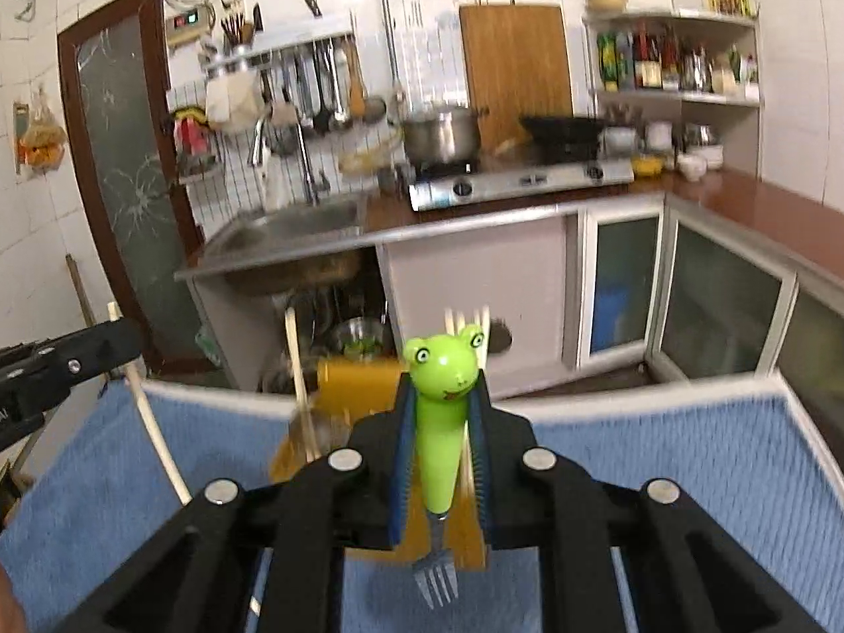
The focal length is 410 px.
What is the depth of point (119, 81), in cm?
121.0
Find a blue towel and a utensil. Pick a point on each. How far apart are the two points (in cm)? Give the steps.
Blue towel: pixel (741, 458), depth ≈ 31.2 cm
Utensil: pixel (439, 134), depth ≈ 115.2 cm
Gap in the image plane ≈ 68.7 cm
Depth gap = 115.2 - 31.2 = 84.0 cm
Total distance = √(gap in the image plane² + depth gap²) = √(68.7² + 84.0²) = 108.5 cm
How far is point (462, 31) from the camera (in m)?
1.360
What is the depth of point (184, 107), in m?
1.177
